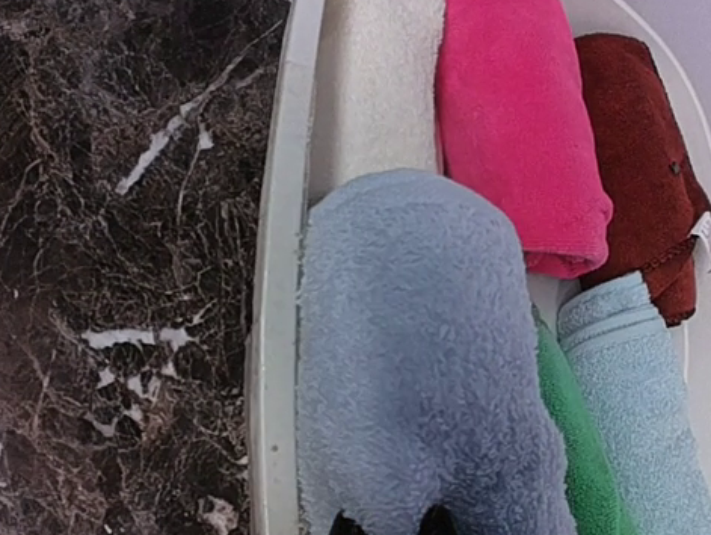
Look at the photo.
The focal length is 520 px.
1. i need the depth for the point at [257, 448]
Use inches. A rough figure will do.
about 4 in
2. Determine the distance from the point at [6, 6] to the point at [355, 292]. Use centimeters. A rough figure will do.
about 20 cm
